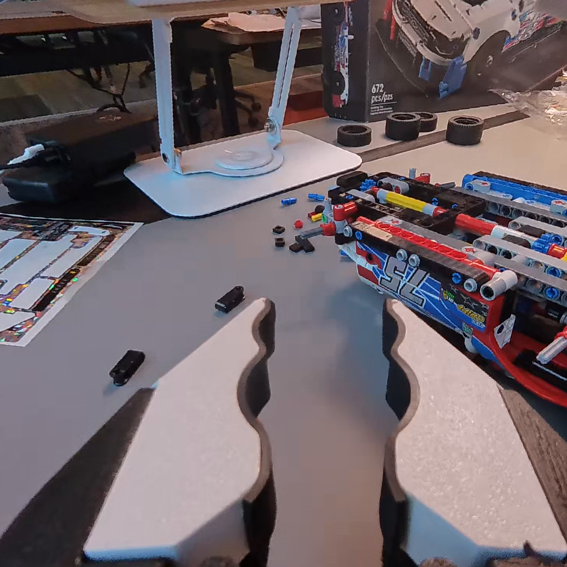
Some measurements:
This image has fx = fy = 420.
Question: how far away is the point at x=178, y=203 from the camera in this shot
Give it in inches. Digits only.
Answer: 16.8

Question: The point at x=103, y=145 from the point at x=545, y=343, distance? Give it in inches. Digits only.
Answer: 17.3

Question: How far does the point at x=545, y=343 lie from the point of view of this shot? Give it in inches. Digits only.
Answer: 7.2

Question: In this picture, how far from the camera is the point at x=133, y=11? Give it in inches. Digits only.
Answer: 13.5

Question: Which is farther from the spot the photo was taken from, the point at x=471, y=245 or the point at x=103, y=145?
Answer: point at x=103, y=145

Question: Could you estimate how far the point at x=555, y=119 is from the camera? Give it in inches. Digits only.
Answer: 21.3

Question: What's the z-distance of the point at x=61, y=339 from the camera? Give it in inches. Digits only.
Answer: 11.0

